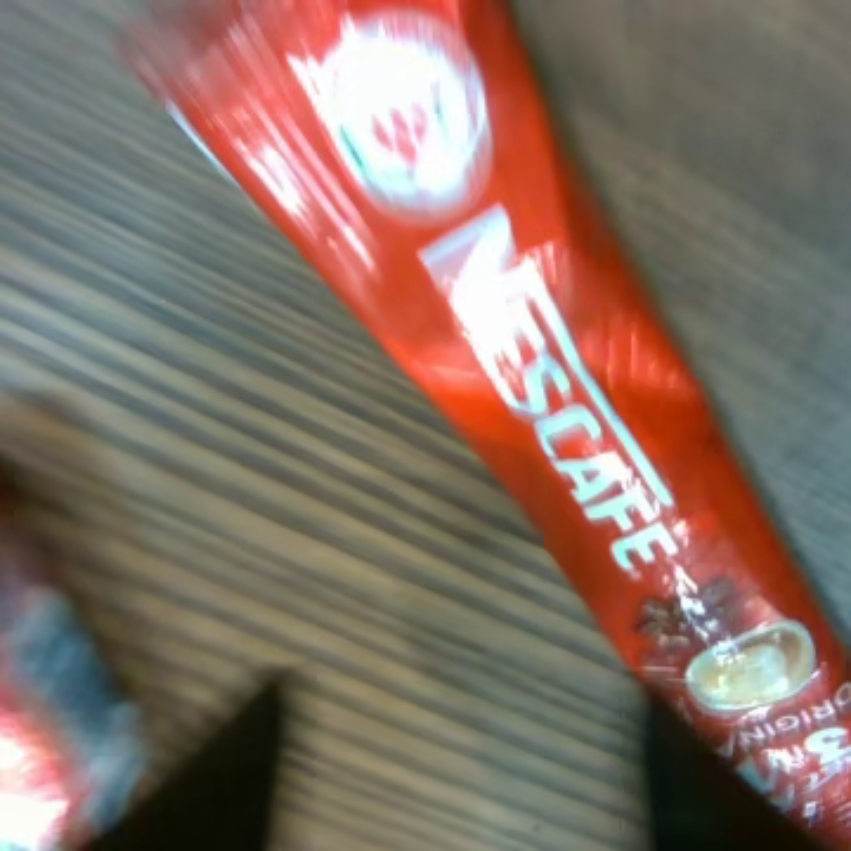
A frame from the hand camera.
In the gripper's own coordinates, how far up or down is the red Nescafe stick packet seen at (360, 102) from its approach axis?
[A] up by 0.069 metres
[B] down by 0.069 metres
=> [A]
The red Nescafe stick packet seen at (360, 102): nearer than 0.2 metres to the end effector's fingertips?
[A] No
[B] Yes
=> [B]
